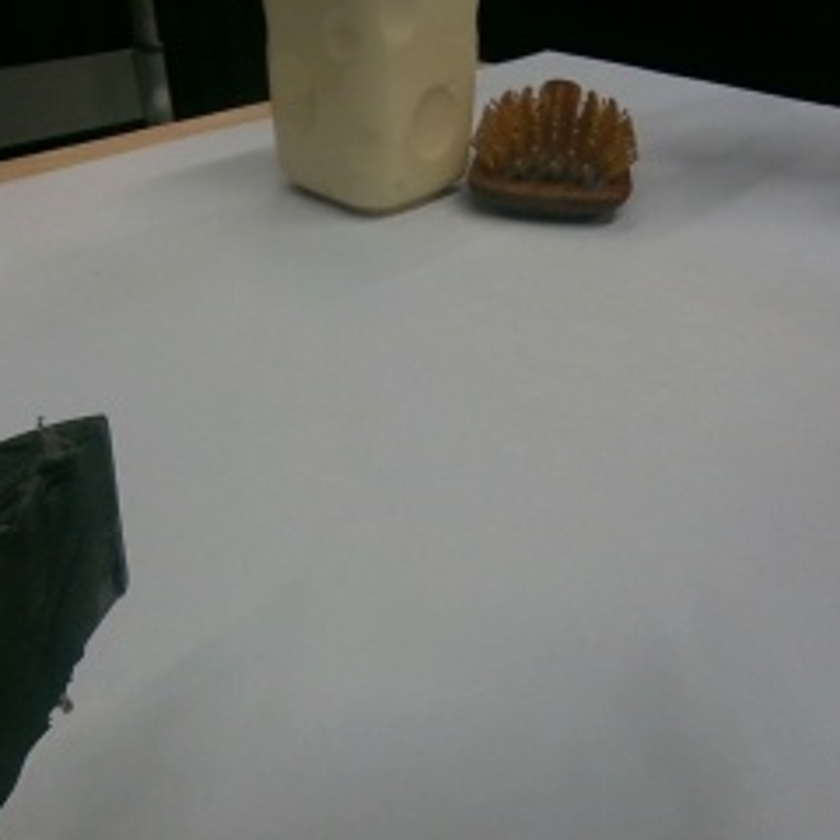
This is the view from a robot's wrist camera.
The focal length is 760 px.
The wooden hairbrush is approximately 83 mm in width.
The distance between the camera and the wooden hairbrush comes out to 390 mm.
